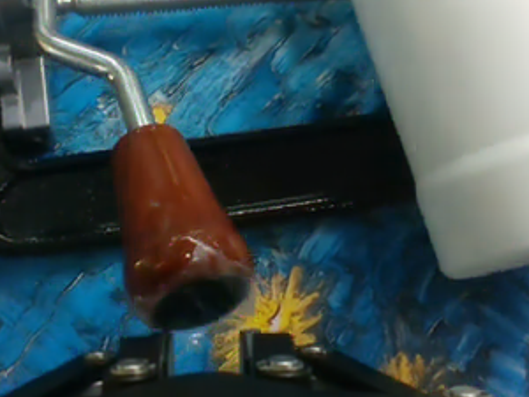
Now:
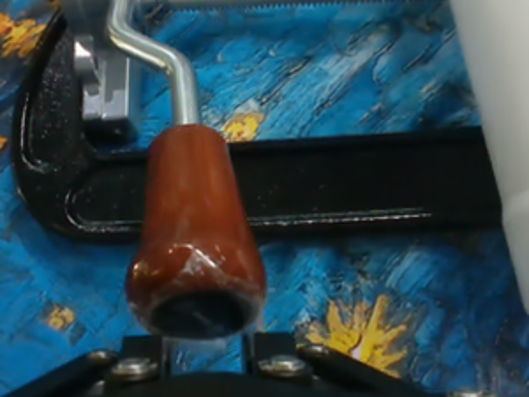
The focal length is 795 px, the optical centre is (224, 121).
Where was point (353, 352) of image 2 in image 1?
[276, 322]
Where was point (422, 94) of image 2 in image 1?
[318, 82]
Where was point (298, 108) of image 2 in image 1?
[204, 99]
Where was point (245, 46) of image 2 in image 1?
[150, 40]
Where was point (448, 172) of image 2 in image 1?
[348, 150]
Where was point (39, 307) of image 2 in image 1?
out of view
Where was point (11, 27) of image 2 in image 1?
out of view
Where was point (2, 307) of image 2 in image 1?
out of view
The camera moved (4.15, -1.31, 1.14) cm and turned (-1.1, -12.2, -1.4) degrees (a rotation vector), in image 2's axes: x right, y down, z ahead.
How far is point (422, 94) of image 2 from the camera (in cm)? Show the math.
Match in image 1: (318, 82)
Lens distortion: small
Corrected for the turn = (318, 82) rotated by (1.1, 12.2, 1.4) degrees = (498, 69)
Parallax in x = 498 - 422 = 76 px
Pixels from centre = 498 - 224 = 274 px
Depth = (focal length * move right - pixels from centre * move ahead) / parallax = (795 * 4.15 - 274 * 1.14) / 76 = (3299.25 - 312.36) / 76 = 2986.89 / 76 = 39.3 cm
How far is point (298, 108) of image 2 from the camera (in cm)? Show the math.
Match in image 1: (204, 99)
Lens distortion: small
Corrected for the turn = (204, 99) rotated by (1.1, 12.2, 1.4) degrees = (376, 85)
Parallax in x = 376 - 298 = 78 px
Pixels from centre = 376 - 224 = 152 px
Depth = (focal length * move right - pixels from centre * move ahead) / parallax = (795 * 4.15 - 152 * 1.14) / 78 = (3299.25 - 173.28) / 78 = 3125.97 / 78 = 40.1 cm
